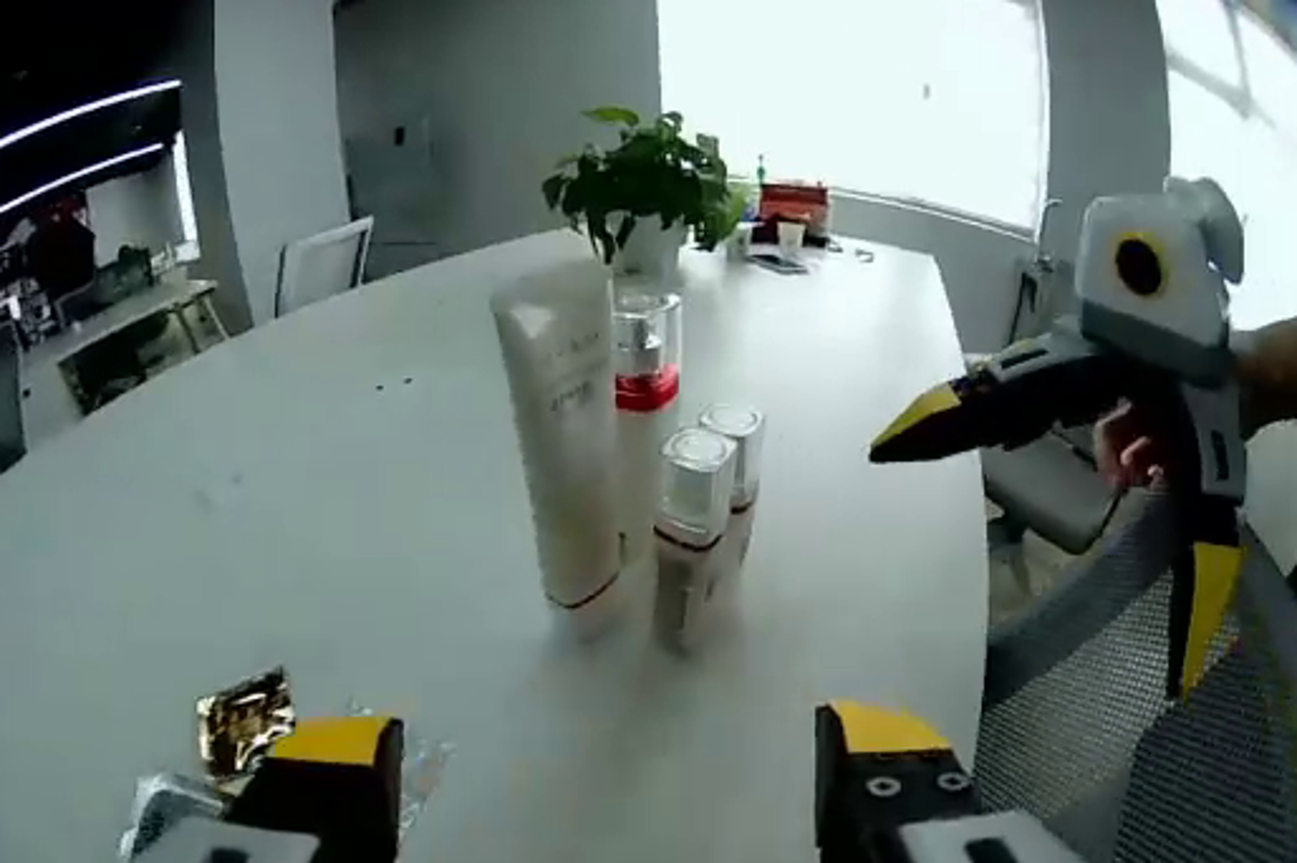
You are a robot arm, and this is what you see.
Q: is the small bottle @ (697, 460) thinner than 0.04 m across
A: Yep.
Q: quick check: the potted plant @ (654, 190) or the small gold packet @ (243, 715) closer to cam?
A: The small gold packet.
Q: the depth at the small bottle @ (697, 460)?
A: 0.209 m.
Q: Compute the norm of the vector from the small bottle @ (697, 460) to the potted plant @ (654, 190).
A: 0.820 m.
